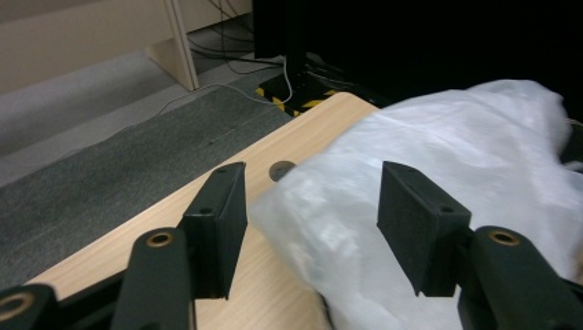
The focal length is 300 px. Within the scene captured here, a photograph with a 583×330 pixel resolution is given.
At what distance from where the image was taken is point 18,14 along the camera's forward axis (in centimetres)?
105.5

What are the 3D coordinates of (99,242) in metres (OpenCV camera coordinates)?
(-0.258, 0.104, 0.399)

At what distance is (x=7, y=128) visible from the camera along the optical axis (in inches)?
58.70

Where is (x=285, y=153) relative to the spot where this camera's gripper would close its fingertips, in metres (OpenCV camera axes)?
(-0.020, -0.028, 0.398)

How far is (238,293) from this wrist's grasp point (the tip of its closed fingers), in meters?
0.29

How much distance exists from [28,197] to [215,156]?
76.6 centimetres

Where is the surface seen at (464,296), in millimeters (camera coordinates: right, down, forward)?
(41, 31, 70)

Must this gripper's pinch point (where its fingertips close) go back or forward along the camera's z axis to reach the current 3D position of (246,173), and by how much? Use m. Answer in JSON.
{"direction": "forward", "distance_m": 0.367}

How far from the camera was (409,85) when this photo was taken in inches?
51.43

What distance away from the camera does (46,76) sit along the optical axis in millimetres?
1209

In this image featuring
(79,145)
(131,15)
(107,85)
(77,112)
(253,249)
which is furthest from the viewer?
(107,85)

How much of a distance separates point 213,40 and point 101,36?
96.0 centimetres

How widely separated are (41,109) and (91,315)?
2.05 m

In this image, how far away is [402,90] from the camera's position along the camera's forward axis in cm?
134.5

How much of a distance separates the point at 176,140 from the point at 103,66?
0.94 m

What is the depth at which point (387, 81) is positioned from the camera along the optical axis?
54.61 inches

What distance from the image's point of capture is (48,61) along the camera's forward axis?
118.8cm

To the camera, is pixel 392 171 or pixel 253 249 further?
pixel 253 249

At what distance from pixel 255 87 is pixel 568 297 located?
1.79 m

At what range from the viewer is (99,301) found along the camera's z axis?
62 millimetres

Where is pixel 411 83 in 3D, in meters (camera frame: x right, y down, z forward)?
(0.521, -0.356, 1.288)

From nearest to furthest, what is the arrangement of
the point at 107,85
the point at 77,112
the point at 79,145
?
1. the point at 79,145
2. the point at 77,112
3. the point at 107,85

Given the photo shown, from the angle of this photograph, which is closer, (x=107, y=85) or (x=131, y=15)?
(x=131, y=15)

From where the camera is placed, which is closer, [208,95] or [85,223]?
[85,223]

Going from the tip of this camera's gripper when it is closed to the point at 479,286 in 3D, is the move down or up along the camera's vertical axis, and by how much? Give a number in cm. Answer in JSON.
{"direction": "down", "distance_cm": 1.9}

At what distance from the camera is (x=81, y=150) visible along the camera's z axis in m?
1.40

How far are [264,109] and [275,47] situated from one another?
33.3 cm
